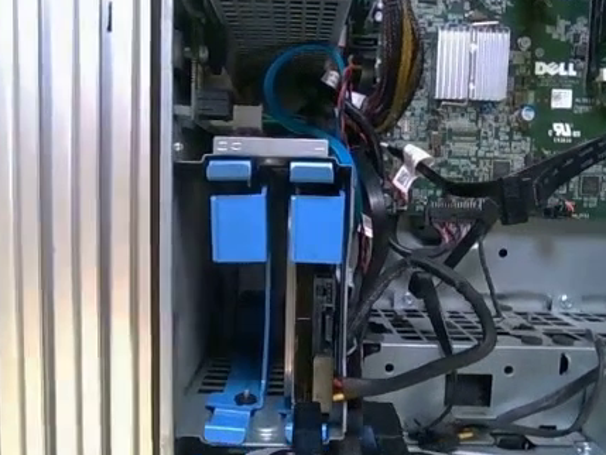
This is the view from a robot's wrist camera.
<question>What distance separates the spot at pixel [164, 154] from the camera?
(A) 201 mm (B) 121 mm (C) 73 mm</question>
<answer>A</answer>
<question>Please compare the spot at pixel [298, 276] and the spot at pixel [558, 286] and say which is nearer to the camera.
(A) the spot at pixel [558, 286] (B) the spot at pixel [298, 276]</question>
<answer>B</answer>
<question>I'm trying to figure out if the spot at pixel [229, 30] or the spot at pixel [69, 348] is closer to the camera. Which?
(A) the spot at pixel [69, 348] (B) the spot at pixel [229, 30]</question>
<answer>B</answer>
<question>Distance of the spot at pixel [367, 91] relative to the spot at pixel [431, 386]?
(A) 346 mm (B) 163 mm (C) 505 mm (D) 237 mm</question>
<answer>B</answer>
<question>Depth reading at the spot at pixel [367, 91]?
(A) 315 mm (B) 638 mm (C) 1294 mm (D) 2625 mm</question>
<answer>A</answer>
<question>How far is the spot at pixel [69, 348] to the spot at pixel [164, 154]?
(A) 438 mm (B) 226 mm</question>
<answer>B</answer>
